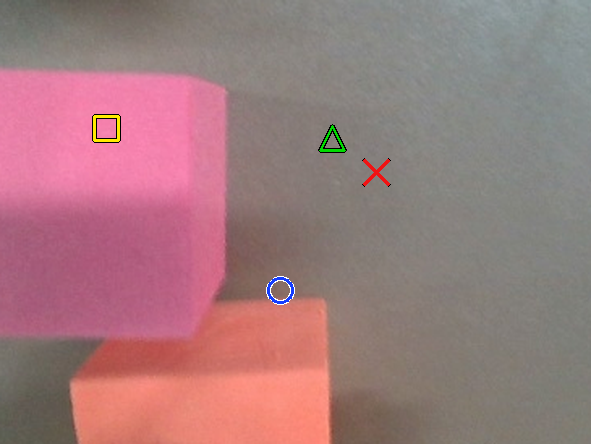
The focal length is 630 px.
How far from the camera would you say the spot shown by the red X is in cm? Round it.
20
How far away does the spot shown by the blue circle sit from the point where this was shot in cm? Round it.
21
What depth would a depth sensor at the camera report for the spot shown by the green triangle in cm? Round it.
20
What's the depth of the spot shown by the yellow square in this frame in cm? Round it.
14
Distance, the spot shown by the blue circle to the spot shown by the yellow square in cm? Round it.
9
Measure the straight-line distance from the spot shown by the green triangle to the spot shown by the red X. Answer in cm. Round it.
2
